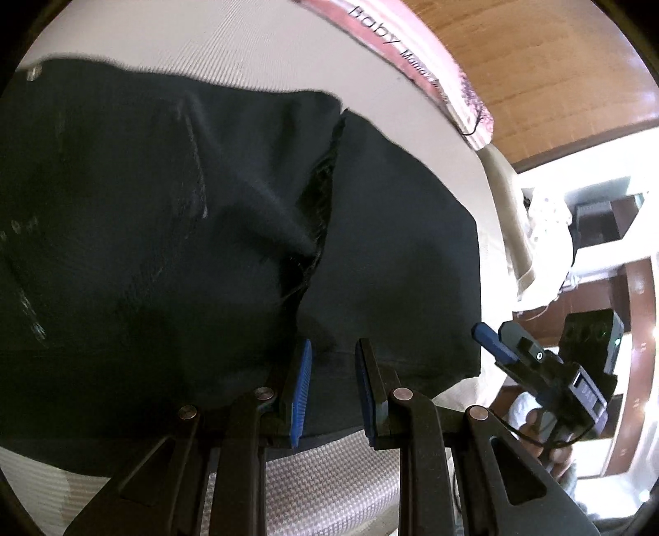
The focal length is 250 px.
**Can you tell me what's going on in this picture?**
A black gripper is positioned over a dark garment laid on a pale cushioned surface, with a pink package at the top and a person's hand near another gripper device on the right.

**What distance separates the black pants at 206,231 from the camera in cm?**
10.5 cm

**In this picture, how far from the camera is the surface at 490,210 in cm?**
53.3 cm

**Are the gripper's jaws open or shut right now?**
The gripper is open, with a gap between its two fingers.

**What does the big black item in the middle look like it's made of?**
It looks like it's made of fabric.

**Which is farther away in this picture, the surface at 253,248 or the surface at 253,75?**
the surface at 253,75

